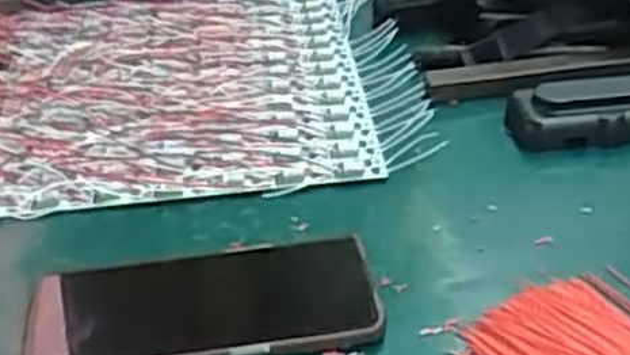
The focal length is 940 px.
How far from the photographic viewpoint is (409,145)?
0.56 metres

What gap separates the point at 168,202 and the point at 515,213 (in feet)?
0.64

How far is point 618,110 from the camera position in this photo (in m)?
0.55

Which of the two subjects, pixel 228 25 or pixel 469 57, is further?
pixel 228 25

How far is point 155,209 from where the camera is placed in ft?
1.75

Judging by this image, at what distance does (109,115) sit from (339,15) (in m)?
0.21

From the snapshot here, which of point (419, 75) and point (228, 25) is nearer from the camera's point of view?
point (419, 75)

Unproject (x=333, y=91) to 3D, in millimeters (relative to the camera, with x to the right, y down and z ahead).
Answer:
(13, -57, 627)

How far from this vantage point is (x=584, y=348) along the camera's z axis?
1.331 feet

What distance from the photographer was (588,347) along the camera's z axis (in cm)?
40.6

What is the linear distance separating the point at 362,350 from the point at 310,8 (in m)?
0.38

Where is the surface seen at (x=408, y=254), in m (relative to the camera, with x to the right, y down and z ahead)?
(0.048, 0.039, 0.481)

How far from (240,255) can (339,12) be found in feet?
1.02

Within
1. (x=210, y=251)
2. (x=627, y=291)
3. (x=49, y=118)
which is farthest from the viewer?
(x=49, y=118)

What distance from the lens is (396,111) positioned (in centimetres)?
60.0

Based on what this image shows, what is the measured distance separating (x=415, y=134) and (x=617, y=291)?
17.2 cm

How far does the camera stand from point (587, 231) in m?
0.49

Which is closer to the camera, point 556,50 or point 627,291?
point 627,291

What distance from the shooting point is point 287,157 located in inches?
22.05

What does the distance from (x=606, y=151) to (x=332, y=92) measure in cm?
18.2

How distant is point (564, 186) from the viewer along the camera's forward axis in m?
0.53

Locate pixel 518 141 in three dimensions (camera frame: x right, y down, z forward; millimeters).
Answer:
(123, -22, 565)

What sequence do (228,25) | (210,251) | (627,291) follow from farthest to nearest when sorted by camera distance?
(228,25) → (210,251) → (627,291)
